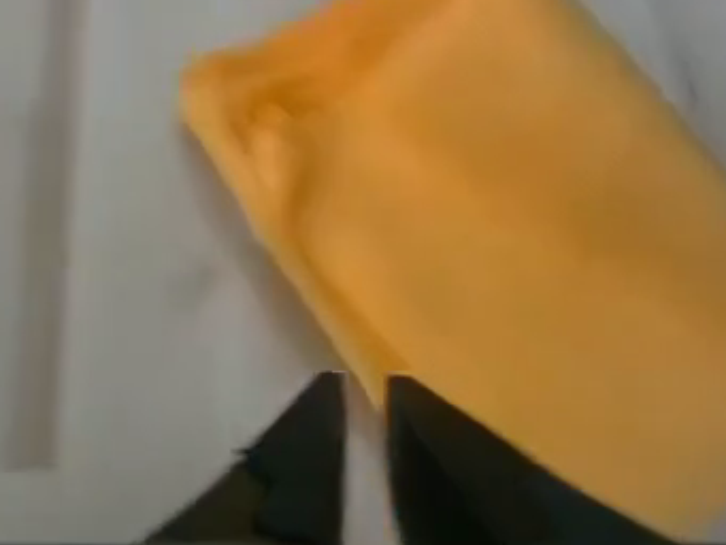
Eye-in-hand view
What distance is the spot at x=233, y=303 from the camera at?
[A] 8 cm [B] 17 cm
B

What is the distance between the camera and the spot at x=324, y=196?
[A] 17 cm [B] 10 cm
A

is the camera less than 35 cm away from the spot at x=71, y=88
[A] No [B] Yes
B

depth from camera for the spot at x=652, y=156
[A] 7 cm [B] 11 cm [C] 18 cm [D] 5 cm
C

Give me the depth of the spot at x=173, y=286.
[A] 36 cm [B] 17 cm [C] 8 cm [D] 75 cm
B

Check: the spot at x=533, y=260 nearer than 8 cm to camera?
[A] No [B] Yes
A

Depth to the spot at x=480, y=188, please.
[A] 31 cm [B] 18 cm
B

